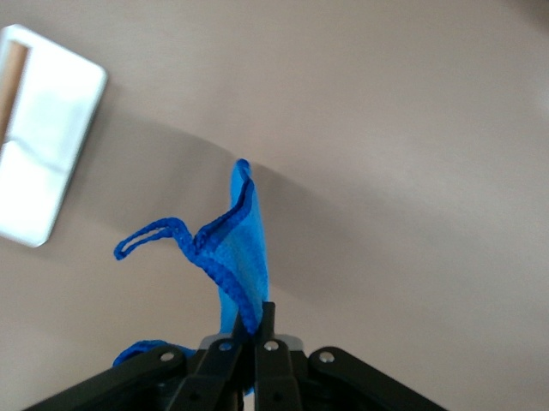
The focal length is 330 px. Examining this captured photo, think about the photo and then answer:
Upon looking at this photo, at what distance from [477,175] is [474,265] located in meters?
0.140

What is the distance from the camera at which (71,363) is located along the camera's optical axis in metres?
0.484

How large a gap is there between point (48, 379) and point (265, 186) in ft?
1.419

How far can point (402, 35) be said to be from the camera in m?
0.402

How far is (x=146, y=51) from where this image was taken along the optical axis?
0.382m

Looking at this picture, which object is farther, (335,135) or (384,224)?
(384,224)

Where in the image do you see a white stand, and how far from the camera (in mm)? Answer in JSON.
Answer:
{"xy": [47, 145], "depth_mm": 394}

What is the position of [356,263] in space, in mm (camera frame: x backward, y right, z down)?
(-481, 115, 78)

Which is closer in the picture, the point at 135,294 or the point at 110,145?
the point at 110,145

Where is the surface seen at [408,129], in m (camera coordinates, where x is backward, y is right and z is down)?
(-0.434, 0.172, -0.104)

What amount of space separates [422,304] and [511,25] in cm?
39.5

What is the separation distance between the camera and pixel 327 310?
49.8 cm

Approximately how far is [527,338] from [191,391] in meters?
0.657

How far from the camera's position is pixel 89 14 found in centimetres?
36.7

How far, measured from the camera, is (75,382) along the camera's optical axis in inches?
19.43

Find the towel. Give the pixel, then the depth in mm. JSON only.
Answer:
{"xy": [241, 257], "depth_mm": 139}

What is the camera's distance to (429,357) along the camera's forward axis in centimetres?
54.1

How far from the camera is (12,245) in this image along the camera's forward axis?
0.429m

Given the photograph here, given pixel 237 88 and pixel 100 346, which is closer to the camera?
pixel 237 88
